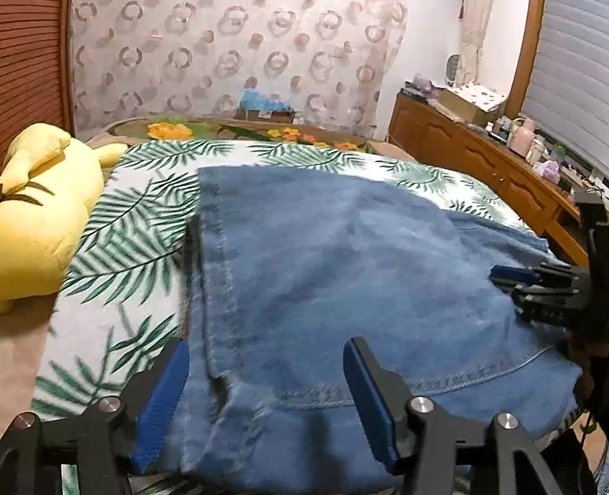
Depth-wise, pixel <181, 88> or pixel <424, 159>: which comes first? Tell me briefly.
Weighing pixel <181, 88> against pixel <424, 159> for camera distance, the nearer is pixel <181, 88>.
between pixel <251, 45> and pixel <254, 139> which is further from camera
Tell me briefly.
From the camera's viewpoint, the farther of pixel <251, 45> and pixel <254, 139> is pixel <251, 45>.
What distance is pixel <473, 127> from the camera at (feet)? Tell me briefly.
Pixel <473, 127> has a depth from the camera of 5.4 ft.
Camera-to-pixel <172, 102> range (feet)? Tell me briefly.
The estimated depth of pixel <172, 102> from the camera is 5.8 ft.
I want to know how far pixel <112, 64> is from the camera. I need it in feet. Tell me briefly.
Pixel <112, 64> is at a depth of 4.8 ft.
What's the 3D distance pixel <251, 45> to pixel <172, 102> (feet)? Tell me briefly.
The actual distance between pixel <251, 45> and pixel <172, 102> is close to 2.1 ft.
